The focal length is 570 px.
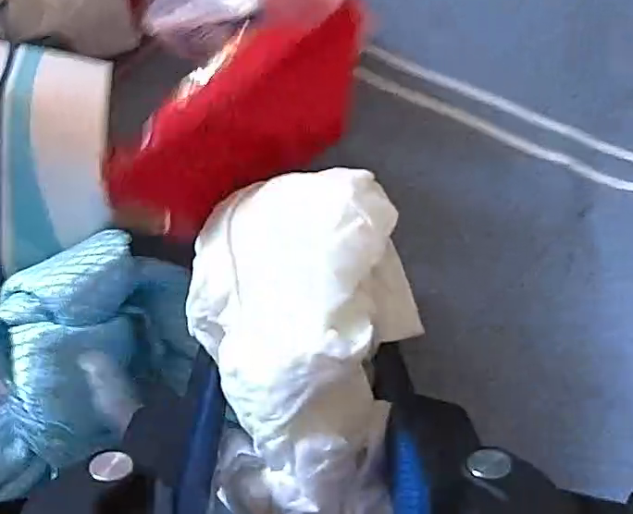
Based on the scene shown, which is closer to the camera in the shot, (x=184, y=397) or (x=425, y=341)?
(x=184, y=397)

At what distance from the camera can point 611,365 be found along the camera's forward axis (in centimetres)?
13.6

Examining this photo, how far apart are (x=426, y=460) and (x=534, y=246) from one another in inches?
3.85

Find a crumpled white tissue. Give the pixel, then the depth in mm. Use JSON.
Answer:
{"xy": [303, 281], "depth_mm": 98}

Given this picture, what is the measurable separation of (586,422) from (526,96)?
114 millimetres

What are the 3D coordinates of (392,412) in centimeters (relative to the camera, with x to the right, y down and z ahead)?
(1.3, 2.7, 9.4)

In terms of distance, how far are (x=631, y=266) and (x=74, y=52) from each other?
197 millimetres

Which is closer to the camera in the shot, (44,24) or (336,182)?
(336,182)

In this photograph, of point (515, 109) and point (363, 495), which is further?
point (515, 109)

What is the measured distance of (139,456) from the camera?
82mm

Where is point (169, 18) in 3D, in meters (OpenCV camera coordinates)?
(-0.043, -0.070, 0.154)

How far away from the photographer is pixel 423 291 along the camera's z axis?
0.155m

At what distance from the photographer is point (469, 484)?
0.247ft

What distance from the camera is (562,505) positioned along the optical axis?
6.8 cm

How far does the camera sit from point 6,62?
12.5 centimetres

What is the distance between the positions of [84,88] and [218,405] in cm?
8.6

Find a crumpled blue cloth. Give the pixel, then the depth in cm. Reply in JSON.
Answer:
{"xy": [71, 346], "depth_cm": 11.6}

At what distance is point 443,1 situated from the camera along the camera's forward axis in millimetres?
210

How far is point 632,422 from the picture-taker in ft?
0.416
